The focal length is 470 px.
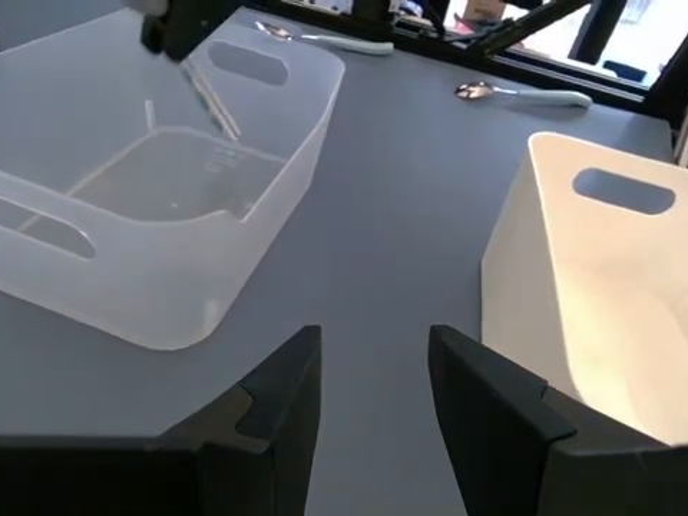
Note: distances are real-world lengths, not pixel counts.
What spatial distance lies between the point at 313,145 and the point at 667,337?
0.233 meters

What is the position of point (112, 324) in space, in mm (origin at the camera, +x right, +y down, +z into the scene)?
(-102, 29, 200)

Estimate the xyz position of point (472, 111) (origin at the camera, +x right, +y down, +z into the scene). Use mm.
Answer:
(126, -145, 463)

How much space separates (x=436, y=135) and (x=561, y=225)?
0.533 feet

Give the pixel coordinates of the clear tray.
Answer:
(141,215)

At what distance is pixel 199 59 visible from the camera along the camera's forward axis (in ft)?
1.010

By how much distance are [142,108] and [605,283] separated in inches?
12.82

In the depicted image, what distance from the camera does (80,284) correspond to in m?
0.183

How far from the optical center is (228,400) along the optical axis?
6.8 cm

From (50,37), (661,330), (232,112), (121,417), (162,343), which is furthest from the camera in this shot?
(232,112)

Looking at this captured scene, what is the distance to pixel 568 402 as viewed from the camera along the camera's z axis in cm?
7.0

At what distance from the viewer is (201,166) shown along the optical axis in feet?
1.012

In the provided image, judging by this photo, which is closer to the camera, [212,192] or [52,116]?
[52,116]

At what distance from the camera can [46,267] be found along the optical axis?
18.2 centimetres

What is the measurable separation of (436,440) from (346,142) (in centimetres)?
24.6

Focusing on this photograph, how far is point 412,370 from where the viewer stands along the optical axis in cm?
22.2

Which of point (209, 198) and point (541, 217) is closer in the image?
point (541, 217)

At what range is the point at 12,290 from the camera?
0.675ft
